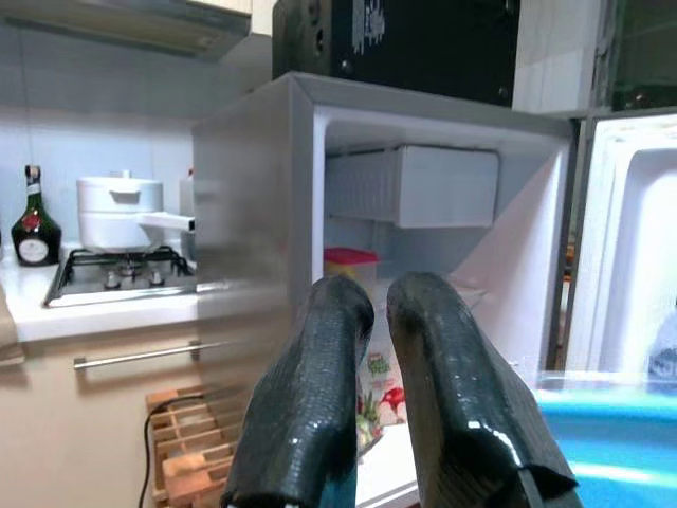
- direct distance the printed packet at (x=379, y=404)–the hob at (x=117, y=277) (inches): 21.5
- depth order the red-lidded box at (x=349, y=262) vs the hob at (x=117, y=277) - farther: hob
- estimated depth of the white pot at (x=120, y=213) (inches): 35.9
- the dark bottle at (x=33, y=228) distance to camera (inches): 37.2
